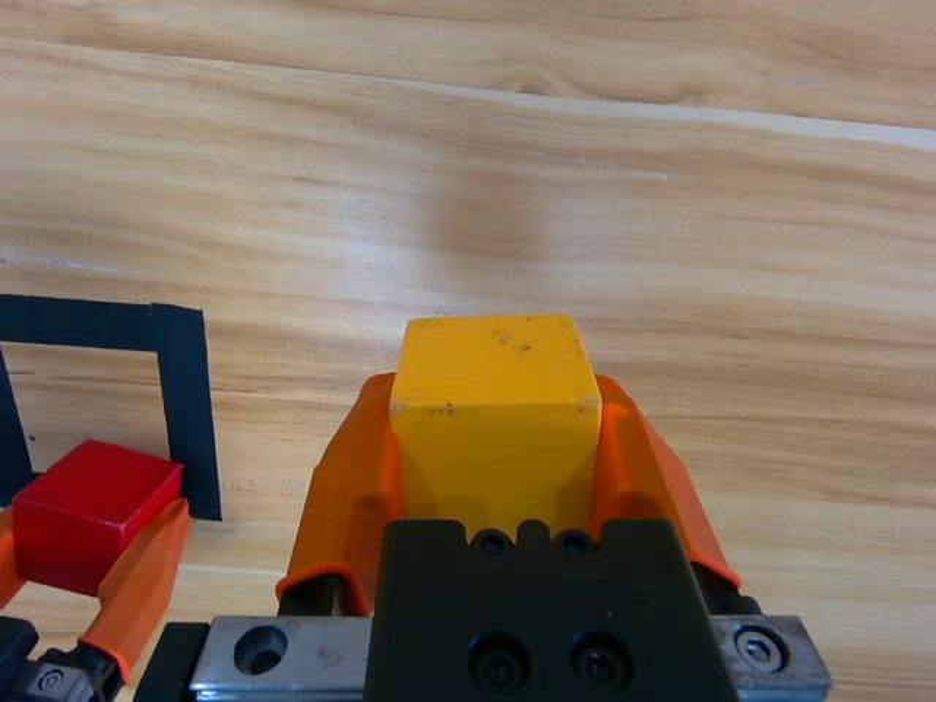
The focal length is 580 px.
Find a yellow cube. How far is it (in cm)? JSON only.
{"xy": [495, 401], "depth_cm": 11.1}
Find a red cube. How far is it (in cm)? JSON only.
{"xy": [85, 508], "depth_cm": 20.8}
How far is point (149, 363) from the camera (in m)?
0.230
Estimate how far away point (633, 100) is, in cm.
19.0
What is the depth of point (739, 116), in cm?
19.2
